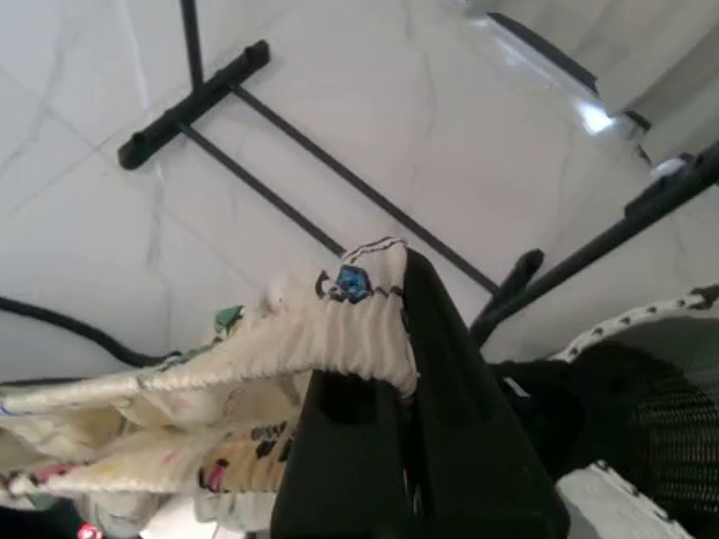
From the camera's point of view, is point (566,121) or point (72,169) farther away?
point (566,121)

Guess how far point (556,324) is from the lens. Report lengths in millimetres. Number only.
1050

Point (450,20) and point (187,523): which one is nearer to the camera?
point (187,523)

